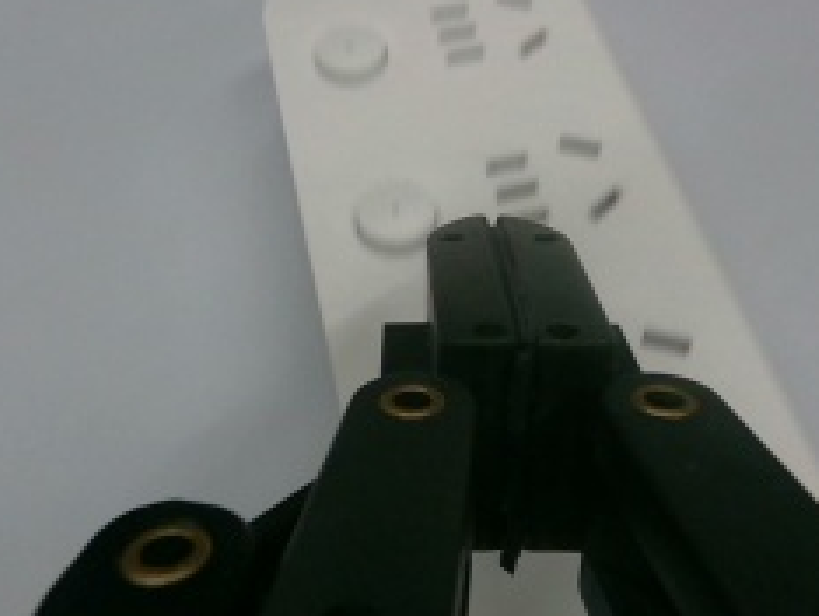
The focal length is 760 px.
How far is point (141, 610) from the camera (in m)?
0.06
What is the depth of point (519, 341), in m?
0.08
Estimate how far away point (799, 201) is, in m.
0.17
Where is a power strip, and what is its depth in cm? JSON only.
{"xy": [467, 71], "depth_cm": 15.5}
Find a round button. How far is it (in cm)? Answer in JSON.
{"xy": [393, 215], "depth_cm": 13.7}
